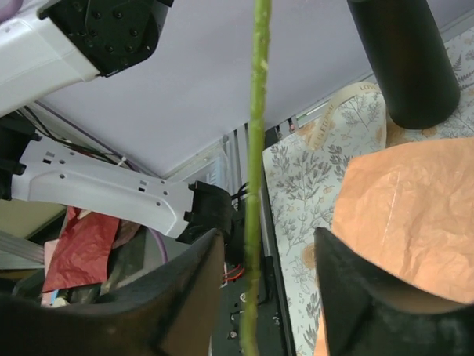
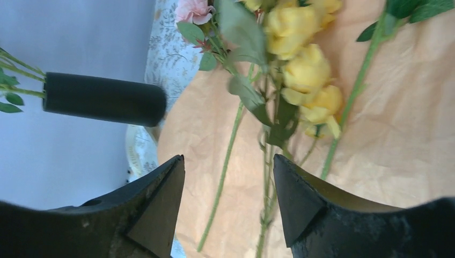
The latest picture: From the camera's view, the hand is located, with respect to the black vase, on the right.
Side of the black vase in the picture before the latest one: right.
